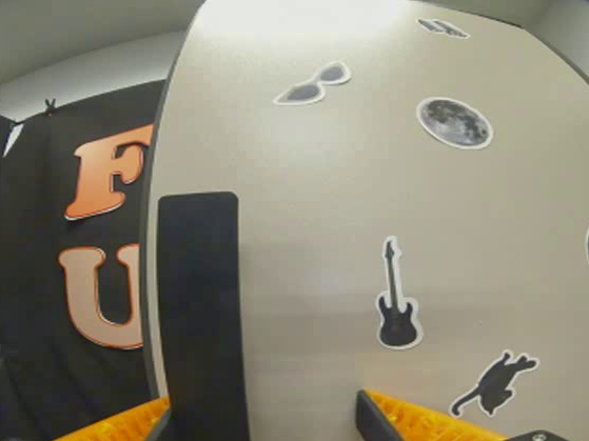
Depth to the door near x=439, y=228, please.
=> 17.2 cm.
From where this photo was taken, how far away is pixel x=367, y=281?
=> 16.4 cm.
Find the distance between pixel x=479, y=174 and the camera.
=> 18.2 cm.
What distance is pixel x=193, y=332 from the camera at?
=> 11.6 cm.
If I'm looking through this camera, how far away is pixel x=101, y=308?
=> 53.4 cm.
So how far away from us is pixel x=189, y=263 in this picture?
=> 12.4 cm.
Is distance camera to pixel x=200, y=335 smaller than 20 cm?
=> Yes.
Can you tell how far pixel x=181, y=405 is from the camera?
=> 10.6 cm.
